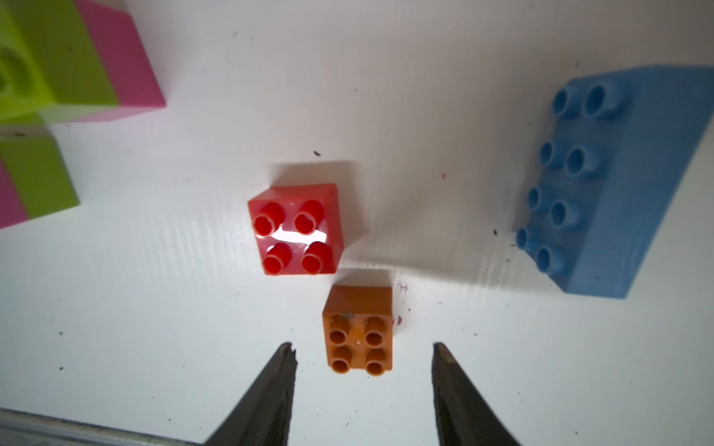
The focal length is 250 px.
- foreground pick, the point at (492, 175) vs the long blue brick near (614, 181): The long blue brick near (614, 181)
- the red brick near (298, 228) range from camera: 0.094 m
- the orange brick near (357, 328) depth (from camera): 0.110 m
- distance from camera to the point at (646, 168): 0.070 m
- the point at (528, 24) z distance from camera: 0.088 m
